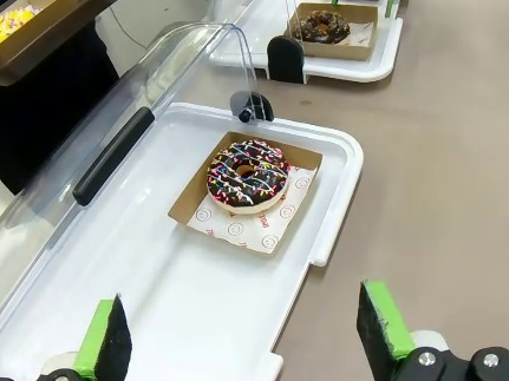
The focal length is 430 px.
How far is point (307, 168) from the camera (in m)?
0.488
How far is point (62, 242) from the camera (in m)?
0.289
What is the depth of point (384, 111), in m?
0.557
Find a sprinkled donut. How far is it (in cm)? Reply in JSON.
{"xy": [247, 177], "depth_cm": 47.5}
